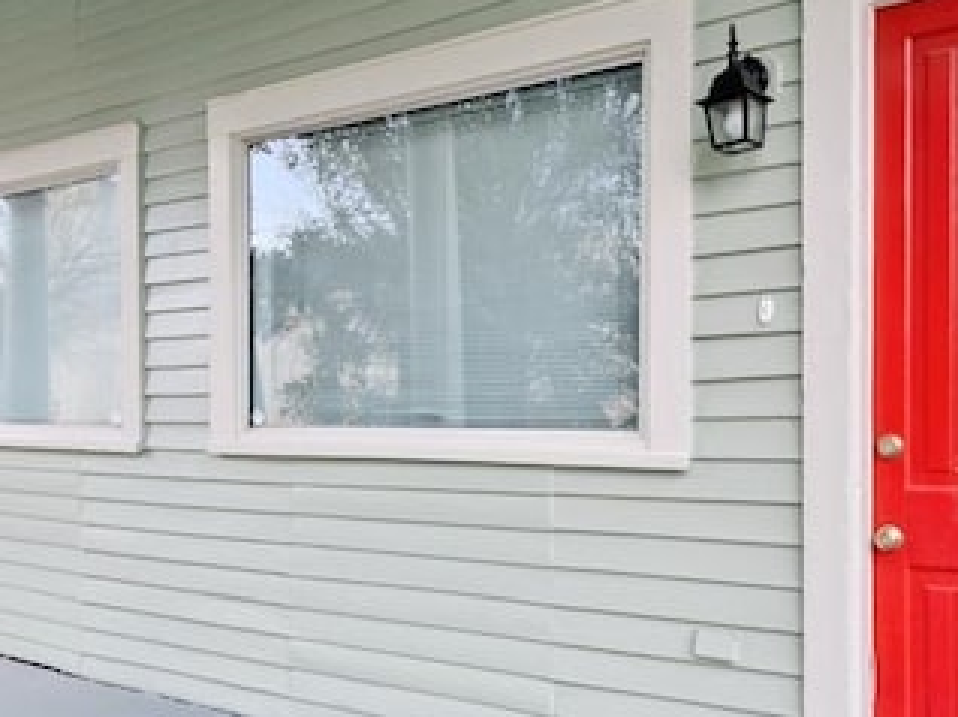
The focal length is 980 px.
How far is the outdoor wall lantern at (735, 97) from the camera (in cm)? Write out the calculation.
Endpoints: (735, 24), (711, 148)
True size ≈ 31.1 cm
Size in the image = √((735 − 711)² + (148 − 24)²) = 126 px
Distance = focal length × true size ÷ size in the image = 980 × 31.1 ÷ 126 = 241.9 cm
